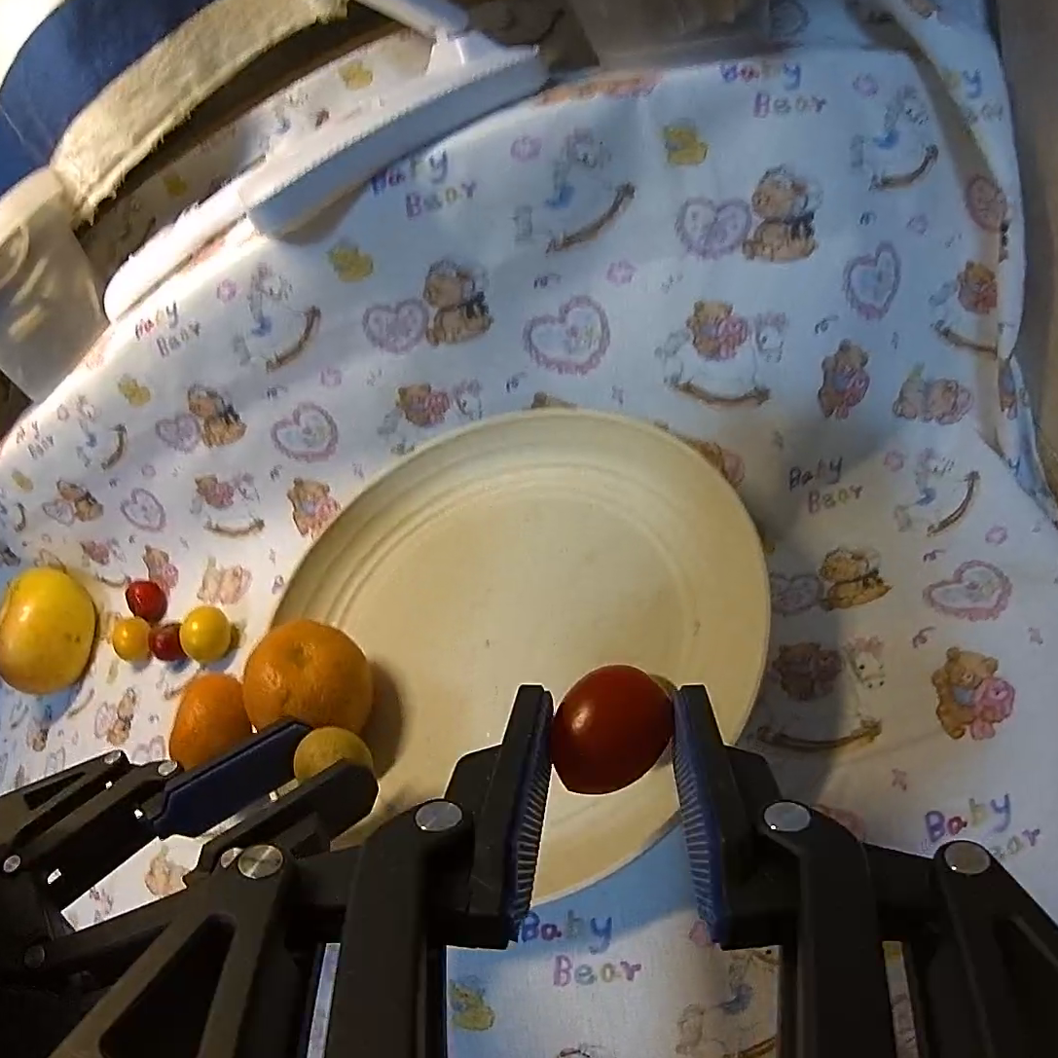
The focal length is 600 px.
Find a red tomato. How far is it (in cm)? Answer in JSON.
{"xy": [613, 724], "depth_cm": 11.5}
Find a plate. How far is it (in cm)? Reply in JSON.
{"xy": [543, 548], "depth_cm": 22.8}
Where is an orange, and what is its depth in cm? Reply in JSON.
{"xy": [306, 672], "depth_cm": 17.7}
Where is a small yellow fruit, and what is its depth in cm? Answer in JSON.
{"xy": [327, 746], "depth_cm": 15.1}
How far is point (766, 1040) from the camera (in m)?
0.12
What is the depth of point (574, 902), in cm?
15.4
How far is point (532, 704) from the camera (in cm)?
11.3
